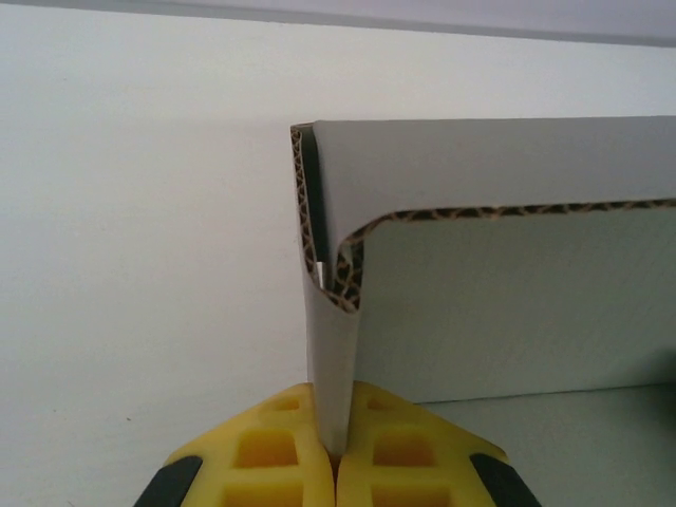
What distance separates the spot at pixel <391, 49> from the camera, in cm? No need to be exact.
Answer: Approximately 38 cm
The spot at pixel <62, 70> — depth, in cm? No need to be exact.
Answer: Approximately 30 cm
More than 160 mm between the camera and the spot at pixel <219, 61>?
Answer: Yes
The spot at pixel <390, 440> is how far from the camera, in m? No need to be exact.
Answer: Approximately 0.07 m
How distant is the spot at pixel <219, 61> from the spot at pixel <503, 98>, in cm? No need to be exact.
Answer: Approximately 25 cm
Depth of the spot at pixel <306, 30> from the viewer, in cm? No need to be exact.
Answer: Approximately 37 cm
